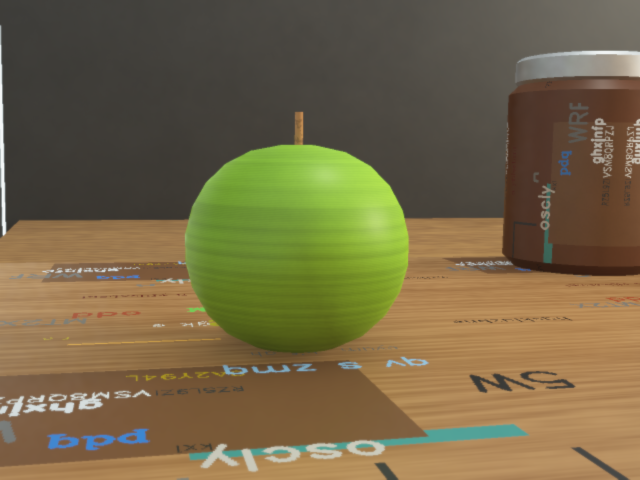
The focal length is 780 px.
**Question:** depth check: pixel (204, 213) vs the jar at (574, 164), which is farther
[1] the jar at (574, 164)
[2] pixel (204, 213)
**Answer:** 1

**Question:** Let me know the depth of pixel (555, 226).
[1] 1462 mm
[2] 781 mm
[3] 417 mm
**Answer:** 3

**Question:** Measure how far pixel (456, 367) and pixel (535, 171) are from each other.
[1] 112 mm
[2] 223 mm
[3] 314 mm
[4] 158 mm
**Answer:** 2

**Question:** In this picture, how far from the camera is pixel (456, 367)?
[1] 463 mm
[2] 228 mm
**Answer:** 2

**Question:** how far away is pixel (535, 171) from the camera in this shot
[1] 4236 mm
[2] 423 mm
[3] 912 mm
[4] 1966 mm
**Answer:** 2

